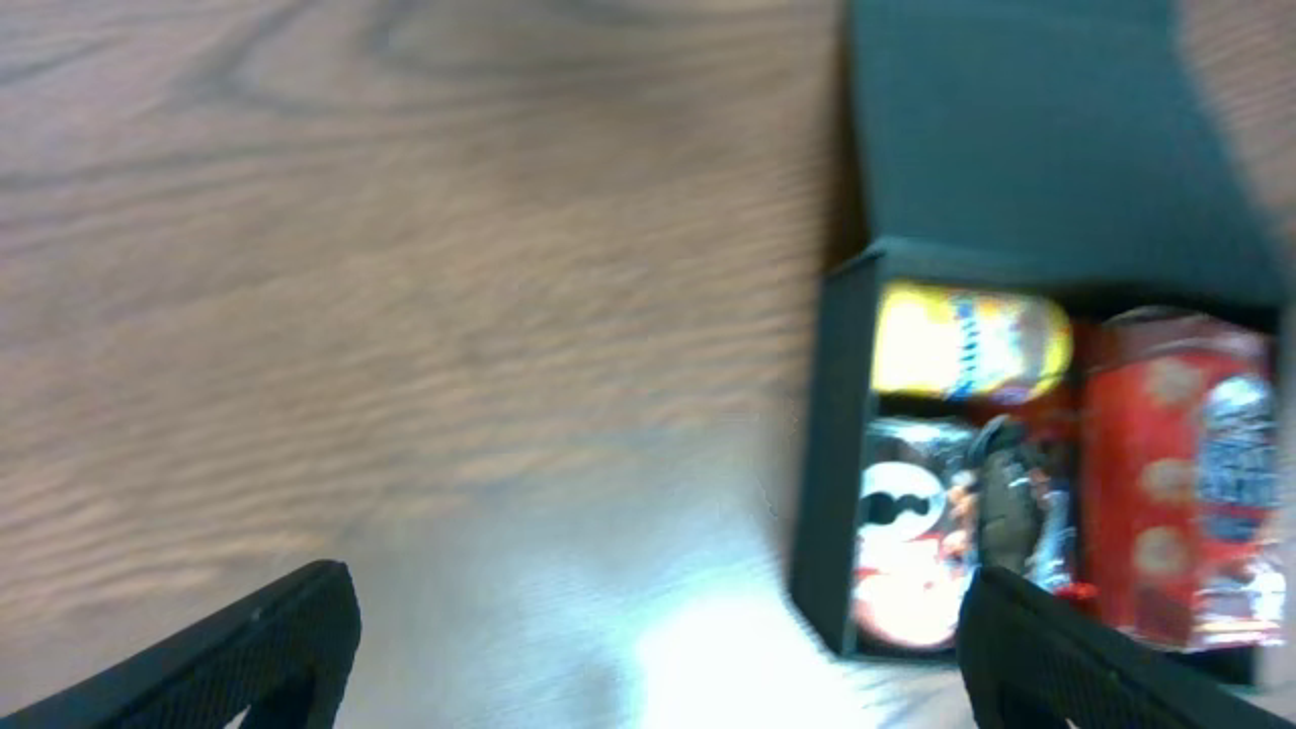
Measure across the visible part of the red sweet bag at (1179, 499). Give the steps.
Actual span ≈ 13.9 cm
Edges: (1167, 315), (1189, 648)
Span in the image = √((1189 - 1167)² + (648 - 315)²) = 334 px
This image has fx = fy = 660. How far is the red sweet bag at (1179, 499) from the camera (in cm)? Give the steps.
Depth = focal length · actual span / span in the image = 660 · 13.9 / 334 = 27.5 cm
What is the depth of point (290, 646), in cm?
8.0
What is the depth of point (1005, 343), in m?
0.30
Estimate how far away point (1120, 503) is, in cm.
28.6
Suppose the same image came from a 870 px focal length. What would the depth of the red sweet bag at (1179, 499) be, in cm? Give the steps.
Depth = focal length · actual span / span in the image = 870 · 13.9 / 334 = 36.2 cm
